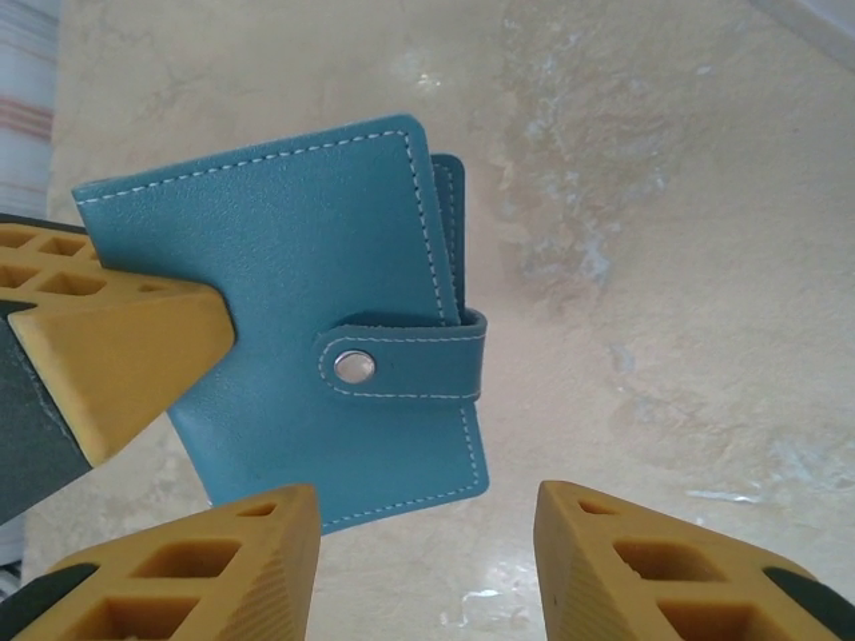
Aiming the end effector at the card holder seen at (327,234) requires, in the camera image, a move up.
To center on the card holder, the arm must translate left.
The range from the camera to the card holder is 4.5 inches.
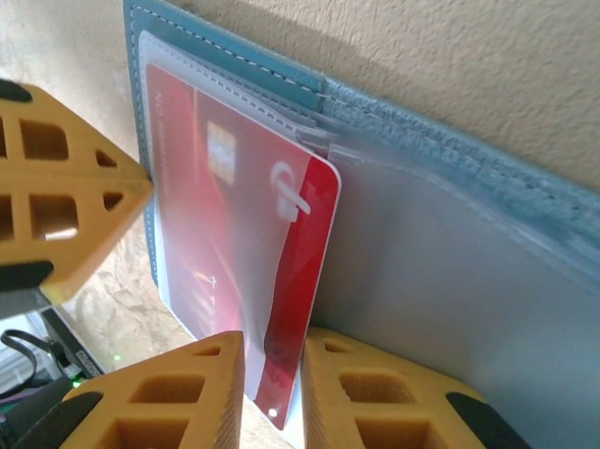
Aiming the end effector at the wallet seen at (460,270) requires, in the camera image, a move up.
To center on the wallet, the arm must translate right.
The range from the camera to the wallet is 2.4 inches.
